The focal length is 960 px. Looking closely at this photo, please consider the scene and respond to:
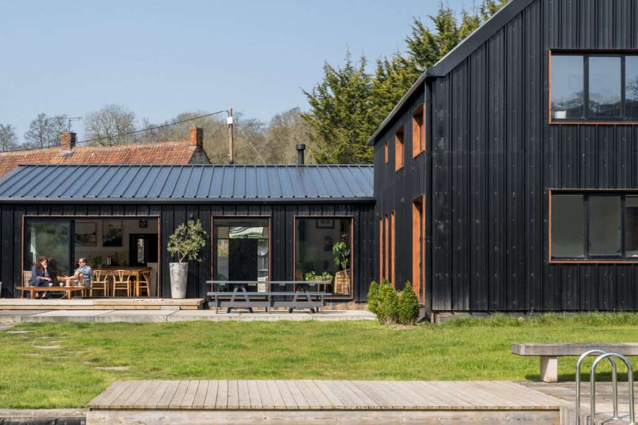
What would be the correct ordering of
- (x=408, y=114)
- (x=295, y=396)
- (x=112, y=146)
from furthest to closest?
(x=112, y=146) → (x=408, y=114) → (x=295, y=396)

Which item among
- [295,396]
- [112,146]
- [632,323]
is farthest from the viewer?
[112,146]

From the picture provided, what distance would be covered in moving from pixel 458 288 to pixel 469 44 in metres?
4.57

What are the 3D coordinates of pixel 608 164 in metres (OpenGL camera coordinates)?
(5.37, 0.89, -18.43)

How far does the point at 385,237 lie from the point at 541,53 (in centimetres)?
697

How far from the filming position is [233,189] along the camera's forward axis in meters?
25.6

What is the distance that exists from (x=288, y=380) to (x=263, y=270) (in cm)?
1488

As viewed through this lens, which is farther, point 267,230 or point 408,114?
point 267,230

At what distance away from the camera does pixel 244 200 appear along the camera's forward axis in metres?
24.6

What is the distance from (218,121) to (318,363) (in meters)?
49.0

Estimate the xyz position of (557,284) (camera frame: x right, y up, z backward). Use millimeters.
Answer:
(4396, -1334, -18167)

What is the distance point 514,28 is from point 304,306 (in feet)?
24.6

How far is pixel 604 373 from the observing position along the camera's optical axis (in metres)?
11.9

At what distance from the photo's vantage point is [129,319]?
1945 cm

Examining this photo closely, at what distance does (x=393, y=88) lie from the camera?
132 ft

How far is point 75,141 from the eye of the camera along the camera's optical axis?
4937 cm

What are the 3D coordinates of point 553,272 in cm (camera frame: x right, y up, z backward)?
(432, -112, -1820)

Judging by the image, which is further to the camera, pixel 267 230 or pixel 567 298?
pixel 267 230

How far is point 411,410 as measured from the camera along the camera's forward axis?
839cm

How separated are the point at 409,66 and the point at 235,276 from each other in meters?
17.4

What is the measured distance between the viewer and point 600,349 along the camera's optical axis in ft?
29.5

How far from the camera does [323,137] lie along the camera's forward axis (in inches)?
1768

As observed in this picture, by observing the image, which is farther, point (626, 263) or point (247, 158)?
point (247, 158)
